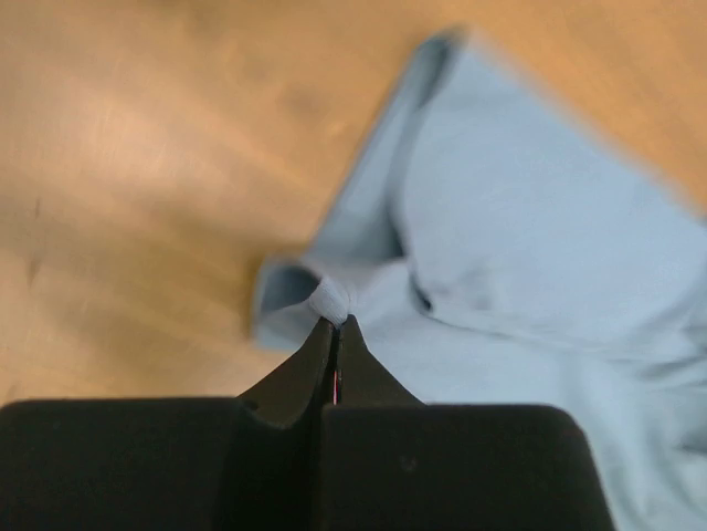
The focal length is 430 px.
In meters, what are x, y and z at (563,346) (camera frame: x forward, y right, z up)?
(0.305, 0.147, -0.054)

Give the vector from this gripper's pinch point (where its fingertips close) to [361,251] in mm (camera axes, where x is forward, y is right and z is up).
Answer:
(86, 9, 29)

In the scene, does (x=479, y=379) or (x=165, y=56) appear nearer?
(x=165, y=56)

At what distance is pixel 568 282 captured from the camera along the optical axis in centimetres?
29.7

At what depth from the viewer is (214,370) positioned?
220 millimetres

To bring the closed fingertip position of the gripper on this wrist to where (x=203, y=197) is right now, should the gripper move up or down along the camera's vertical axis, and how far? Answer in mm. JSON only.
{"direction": "up", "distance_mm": 54}

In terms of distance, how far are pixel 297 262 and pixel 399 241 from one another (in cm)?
6.0

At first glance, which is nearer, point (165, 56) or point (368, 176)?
point (165, 56)

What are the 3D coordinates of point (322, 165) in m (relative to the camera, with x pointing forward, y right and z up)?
(0.226, -0.018, 0.055)

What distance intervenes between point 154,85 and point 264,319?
0.118 m

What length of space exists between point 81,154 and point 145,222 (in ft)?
0.124

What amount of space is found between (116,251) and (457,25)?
21.8cm

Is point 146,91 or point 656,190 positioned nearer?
point 146,91

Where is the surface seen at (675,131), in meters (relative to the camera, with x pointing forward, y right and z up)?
(0.332, 0.248, 0.108)

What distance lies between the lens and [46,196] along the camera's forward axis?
181 mm

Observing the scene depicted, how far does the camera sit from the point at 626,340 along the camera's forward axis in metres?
0.330

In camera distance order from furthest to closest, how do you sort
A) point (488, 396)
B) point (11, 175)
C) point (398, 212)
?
point (488, 396) > point (398, 212) > point (11, 175)

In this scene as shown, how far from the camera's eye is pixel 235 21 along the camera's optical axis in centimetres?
20.0

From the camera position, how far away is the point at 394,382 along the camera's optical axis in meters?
0.089

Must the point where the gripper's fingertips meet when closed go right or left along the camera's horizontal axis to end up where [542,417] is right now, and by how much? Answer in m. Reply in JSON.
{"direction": "right", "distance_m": 0.021}

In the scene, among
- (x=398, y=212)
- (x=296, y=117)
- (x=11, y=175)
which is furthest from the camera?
(x=398, y=212)

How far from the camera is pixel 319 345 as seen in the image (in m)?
0.112

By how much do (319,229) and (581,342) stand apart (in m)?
0.212

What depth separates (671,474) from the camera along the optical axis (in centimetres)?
37.5

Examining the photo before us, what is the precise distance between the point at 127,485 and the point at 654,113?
39.8cm

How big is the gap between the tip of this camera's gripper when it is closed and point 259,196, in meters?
0.096

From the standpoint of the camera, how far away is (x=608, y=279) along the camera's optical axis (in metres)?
0.313
